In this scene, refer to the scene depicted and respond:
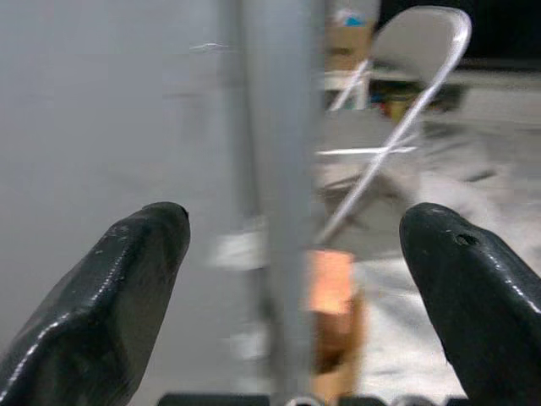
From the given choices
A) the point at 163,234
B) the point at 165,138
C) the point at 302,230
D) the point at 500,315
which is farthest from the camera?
the point at 302,230

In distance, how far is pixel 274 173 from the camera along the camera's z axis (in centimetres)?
23.4

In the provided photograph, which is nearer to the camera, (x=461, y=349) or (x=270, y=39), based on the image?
(x=461, y=349)

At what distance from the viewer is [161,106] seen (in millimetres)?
212

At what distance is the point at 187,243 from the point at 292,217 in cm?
16.1

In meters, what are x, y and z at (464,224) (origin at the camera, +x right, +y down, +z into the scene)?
(0.045, 0.005, 0.080)

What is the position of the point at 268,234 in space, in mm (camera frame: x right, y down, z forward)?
(-3, 24, 272)

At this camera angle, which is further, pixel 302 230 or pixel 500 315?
pixel 302 230

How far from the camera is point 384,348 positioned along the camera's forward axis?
0.902m

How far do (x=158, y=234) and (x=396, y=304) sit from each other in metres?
1.051

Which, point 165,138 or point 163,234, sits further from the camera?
point 165,138

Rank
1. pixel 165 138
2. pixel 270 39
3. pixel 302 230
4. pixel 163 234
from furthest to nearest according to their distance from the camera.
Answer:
pixel 302 230
pixel 165 138
pixel 270 39
pixel 163 234

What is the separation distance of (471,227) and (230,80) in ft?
0.518

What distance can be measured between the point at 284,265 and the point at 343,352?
0.675 m

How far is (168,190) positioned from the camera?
24.9 cm

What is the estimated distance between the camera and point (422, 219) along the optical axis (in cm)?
9.1

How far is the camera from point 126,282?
0.063 metres

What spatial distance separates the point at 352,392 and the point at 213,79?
83.2cm

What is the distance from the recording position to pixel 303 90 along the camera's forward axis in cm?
19.6

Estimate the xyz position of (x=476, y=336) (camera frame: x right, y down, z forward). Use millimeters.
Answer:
(41, 27, 69)

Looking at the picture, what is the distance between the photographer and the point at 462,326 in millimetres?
73

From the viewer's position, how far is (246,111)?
0.681ft

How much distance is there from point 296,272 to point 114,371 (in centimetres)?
23.9
